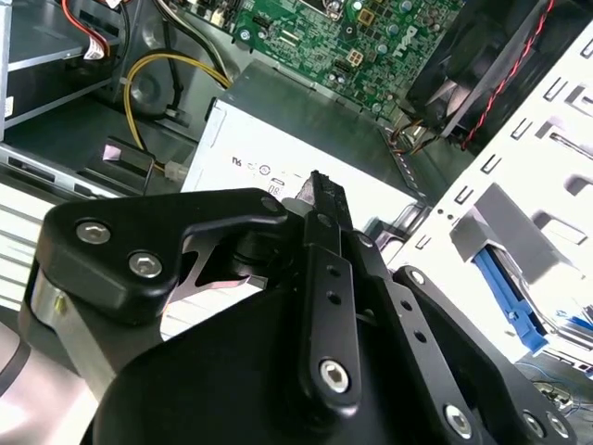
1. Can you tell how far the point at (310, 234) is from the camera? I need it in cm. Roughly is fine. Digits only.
11
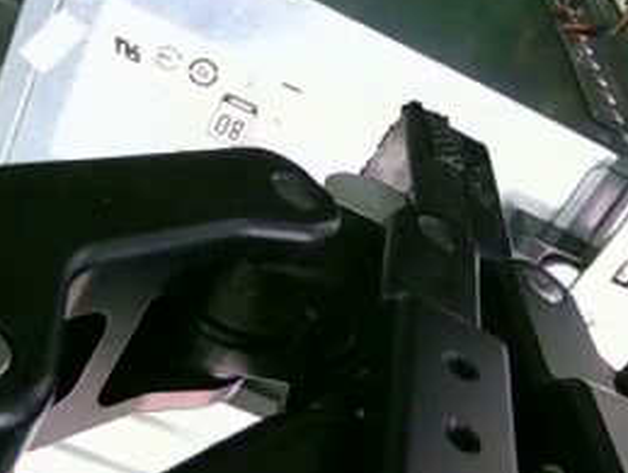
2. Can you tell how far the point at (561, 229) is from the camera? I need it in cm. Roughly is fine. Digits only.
22
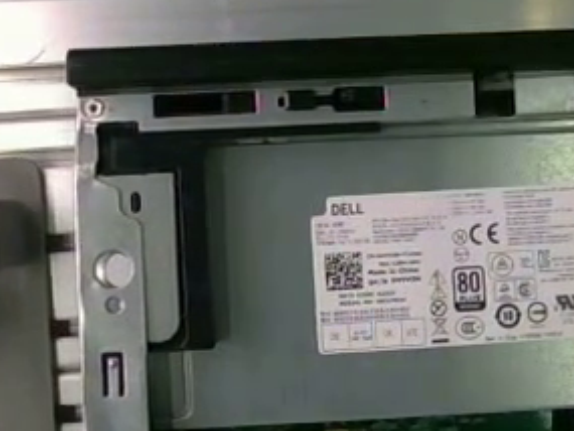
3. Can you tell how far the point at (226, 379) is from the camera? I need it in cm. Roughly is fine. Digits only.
21
